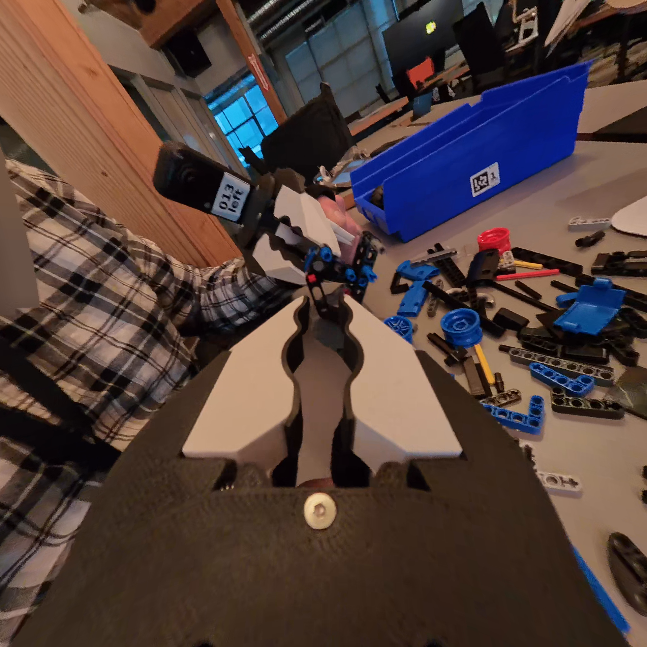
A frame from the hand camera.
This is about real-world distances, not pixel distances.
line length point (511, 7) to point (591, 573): 4793 millimetres
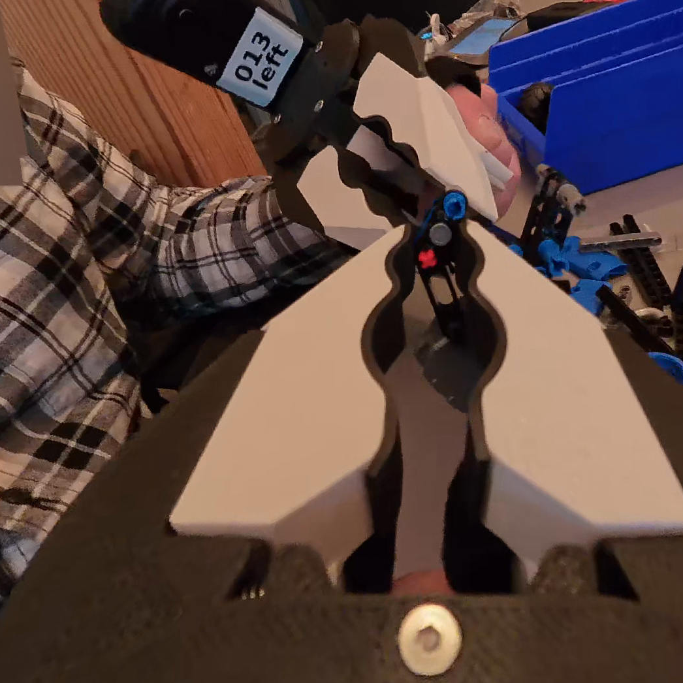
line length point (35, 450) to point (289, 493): 280 millimetres
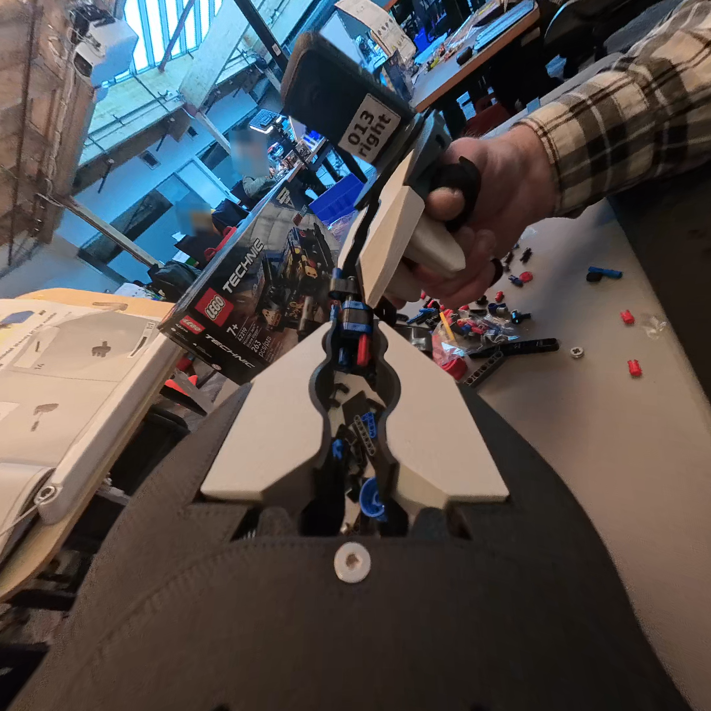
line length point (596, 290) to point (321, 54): 255 millimetres
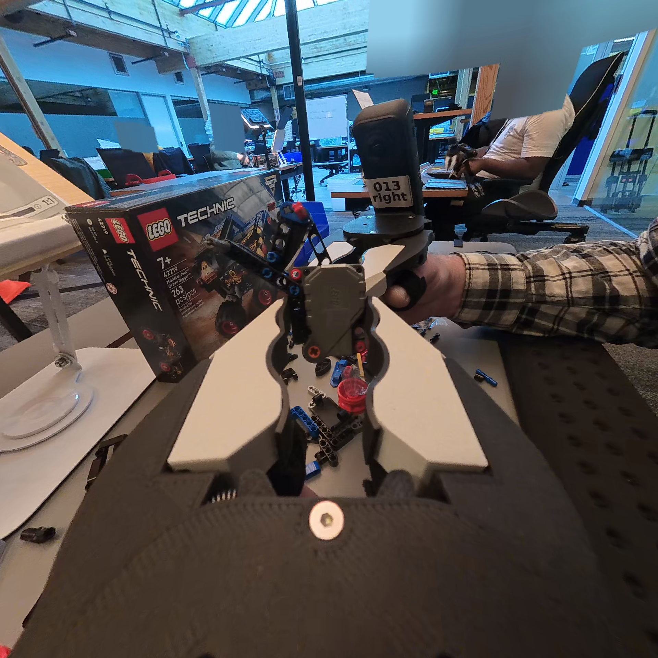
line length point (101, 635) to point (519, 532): 68 millimetres
